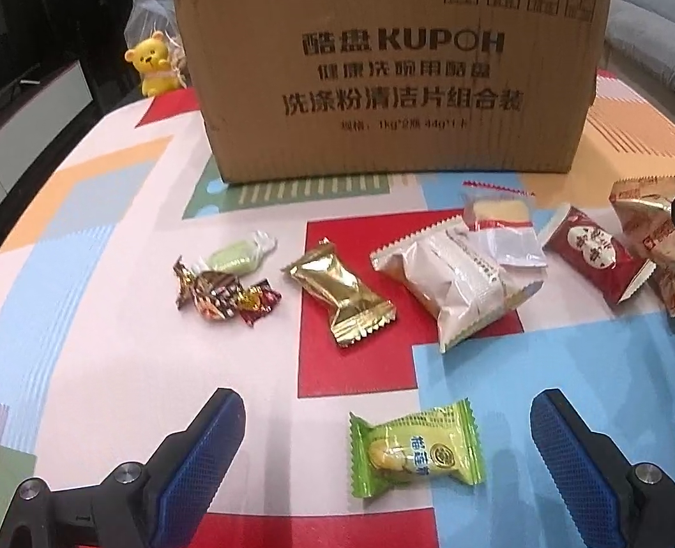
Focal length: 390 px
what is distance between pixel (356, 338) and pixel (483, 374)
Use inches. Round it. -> 2
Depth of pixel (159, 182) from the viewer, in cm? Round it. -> 28
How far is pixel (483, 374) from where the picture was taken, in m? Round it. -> 0.14
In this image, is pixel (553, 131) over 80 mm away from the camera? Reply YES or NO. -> YES
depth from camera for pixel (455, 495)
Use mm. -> 115
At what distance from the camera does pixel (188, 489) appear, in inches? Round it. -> 3
